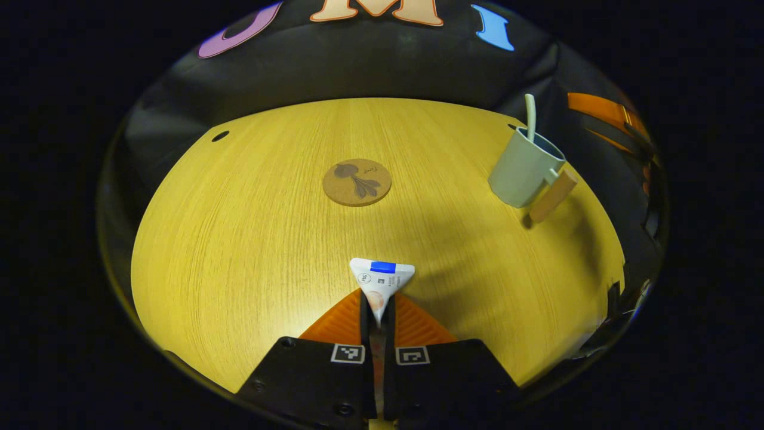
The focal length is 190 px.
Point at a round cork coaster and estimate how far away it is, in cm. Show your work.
Pixel: (356, 180)
Edges: (323, 182), (391, 182)
Size in pixels = 391 - 323 = 68 px
Real size ≈ 8.2 cm
Depth = focal length × real size / size in pixels = 190 × 8.2 / 68 = 22.9 cm
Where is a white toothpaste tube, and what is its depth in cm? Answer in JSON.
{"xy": [383, 276], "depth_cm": 13.1}
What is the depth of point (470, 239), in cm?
18.4
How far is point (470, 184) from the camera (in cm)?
23.4
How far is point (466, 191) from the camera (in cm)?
22.6
